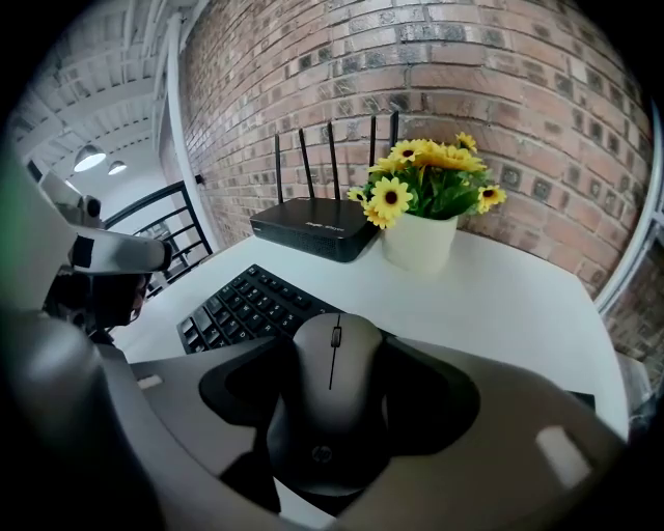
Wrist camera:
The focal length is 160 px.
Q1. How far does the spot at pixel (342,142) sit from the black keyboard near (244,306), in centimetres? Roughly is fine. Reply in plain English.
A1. Measured in 3D, the distance from the black keyboard near (244,306) to the spot at pixel (342,142) is 44 centimetres.

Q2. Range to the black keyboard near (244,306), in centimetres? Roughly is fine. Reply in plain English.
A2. Relative to the camera, the black keyboard near (244,306) sits at a depth of 14 centimetres.

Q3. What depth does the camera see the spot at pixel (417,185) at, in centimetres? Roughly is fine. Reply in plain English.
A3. The spot at pixel (417,185) appears at a camera distance of 16 centimetres.

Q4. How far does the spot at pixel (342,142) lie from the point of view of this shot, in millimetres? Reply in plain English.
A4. Along the camera's viewing axis, the spot at pixel (342,142) is 358 millimetres out.

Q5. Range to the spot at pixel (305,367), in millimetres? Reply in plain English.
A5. Looking through the camera, the spot at pixel (305,367) is about 78 millimetres away.

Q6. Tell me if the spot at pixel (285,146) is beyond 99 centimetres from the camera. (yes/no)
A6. no

